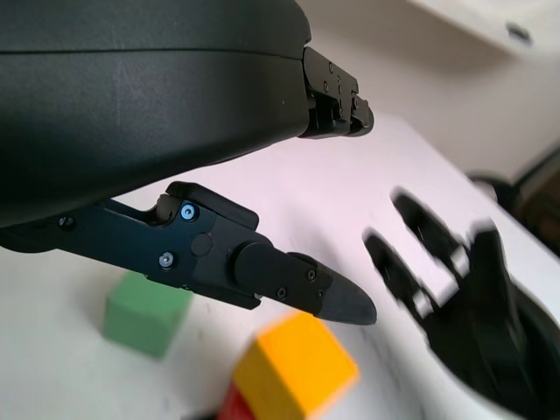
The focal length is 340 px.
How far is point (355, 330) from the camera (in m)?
0.322
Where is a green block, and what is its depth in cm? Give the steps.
Position in the image: (144, 310)
Endpoints: (107, 298), (178, 326)
Size in the image = √((178 - 107)² + (326 - 298)²) = 76 px
Real size ≈ 4.7 cm
Distance = focal length × real size / size in the image = 340 × 4.7 / 76 = 21.0 cm
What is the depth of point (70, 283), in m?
0.259
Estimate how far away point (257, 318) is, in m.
0.297
